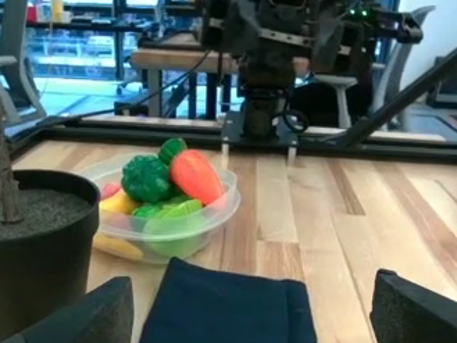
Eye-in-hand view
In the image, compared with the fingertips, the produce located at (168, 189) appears higher.
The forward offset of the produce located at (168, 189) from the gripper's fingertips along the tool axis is 337 millimetres.
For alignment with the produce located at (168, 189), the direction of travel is left.
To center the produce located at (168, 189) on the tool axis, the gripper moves 50 millimetres to the left and 74 millimetres down.
